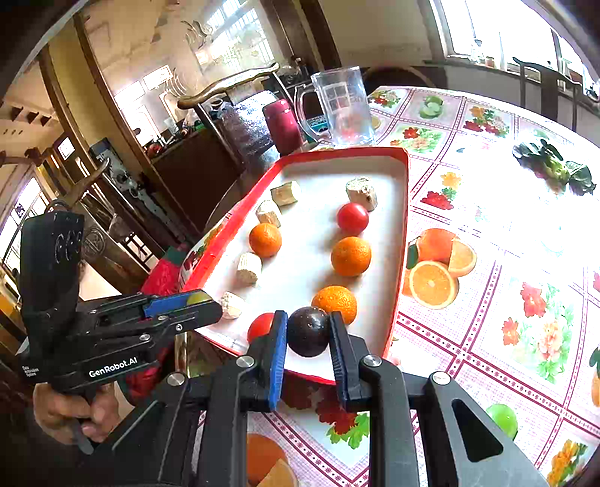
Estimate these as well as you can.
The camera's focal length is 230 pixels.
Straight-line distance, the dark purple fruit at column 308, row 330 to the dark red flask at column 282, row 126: 509 millimetres.
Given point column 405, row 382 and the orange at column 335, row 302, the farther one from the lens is the orange at column 335, row 302.
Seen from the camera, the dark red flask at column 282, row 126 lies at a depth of 479 millimetres.
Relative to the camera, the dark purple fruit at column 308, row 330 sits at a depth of 110 millimetres.
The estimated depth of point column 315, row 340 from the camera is 110 millimetres.
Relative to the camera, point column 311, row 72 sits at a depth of 1229 millimetres.
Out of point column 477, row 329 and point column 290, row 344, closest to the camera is point column 290, row 344.
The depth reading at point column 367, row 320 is 173 millimetres.
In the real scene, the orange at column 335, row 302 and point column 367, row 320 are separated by 35 millimetres, point to point.
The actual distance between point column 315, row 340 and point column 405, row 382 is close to 52 millimetres.
